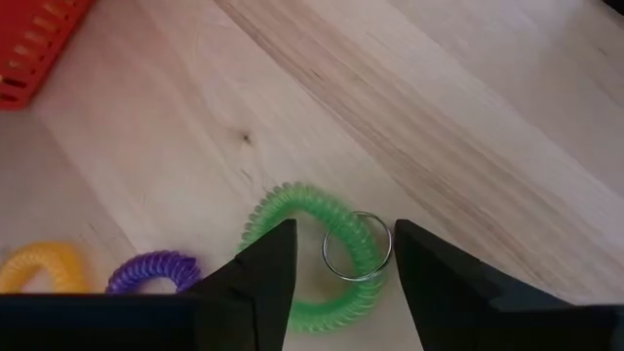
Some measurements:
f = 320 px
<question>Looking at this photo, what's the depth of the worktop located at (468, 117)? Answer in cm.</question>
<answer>The camera is 12.3 centimetres from the worktop located at (468, 117).</answer>
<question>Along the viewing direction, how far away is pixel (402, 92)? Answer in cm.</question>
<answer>I'd say 12.8 centimetres.</answer>
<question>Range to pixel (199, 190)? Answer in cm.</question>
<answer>Pixel (199, 190) sits about 14.0 centimetres away.</answer>
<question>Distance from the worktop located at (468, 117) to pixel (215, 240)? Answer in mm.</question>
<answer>They're about 115 millimetres apart.</answer>
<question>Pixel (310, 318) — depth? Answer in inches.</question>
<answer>About 4.7 inches.</answer>
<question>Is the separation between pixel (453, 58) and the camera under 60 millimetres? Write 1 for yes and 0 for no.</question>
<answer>0</answer>
